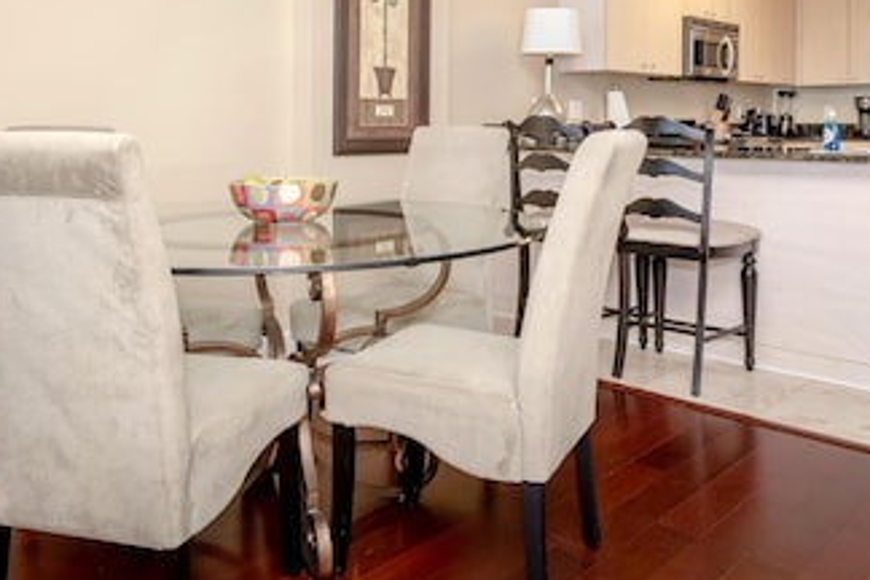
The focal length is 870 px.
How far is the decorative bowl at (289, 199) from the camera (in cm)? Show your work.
Opposite edges: (229, 195), (334, 195)
Physical size ≈ 28.3 cm
Apparent size = 334 − 229 = 105 px
Distance from the camera = focal length × physical size ÷ apparent size = 870 × 28.3 ÷ 105 = 234.5 cm
